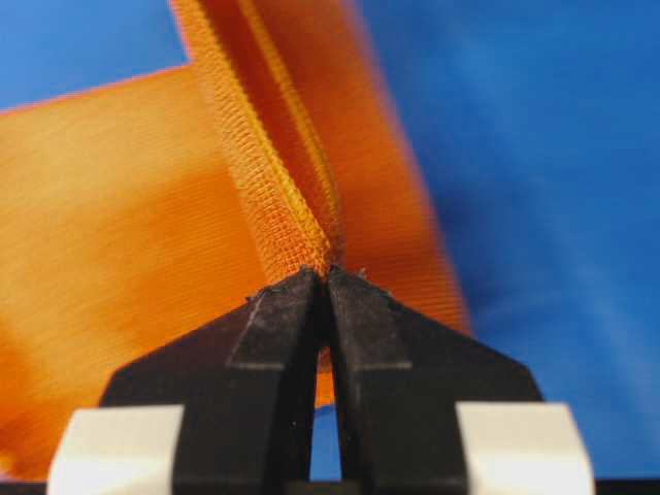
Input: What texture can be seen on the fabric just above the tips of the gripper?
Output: Fine woven ribbing
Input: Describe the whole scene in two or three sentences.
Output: A black gripper with white patches on its fingers is closed at the edge of a piece of orange fabric. The fabric is partly folded and lies over a smooth blue surface. Much of the background is blurry.
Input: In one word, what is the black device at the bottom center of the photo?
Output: Gripper
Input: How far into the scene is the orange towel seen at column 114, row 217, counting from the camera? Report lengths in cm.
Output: 25.0 centimetres
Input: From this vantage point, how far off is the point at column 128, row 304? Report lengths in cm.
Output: 23.9 centimetres
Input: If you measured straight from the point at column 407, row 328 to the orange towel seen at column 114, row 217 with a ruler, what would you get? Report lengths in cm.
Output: 17.4 centimetres
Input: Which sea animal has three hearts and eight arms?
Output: An octopus has three hearts and eight arms.
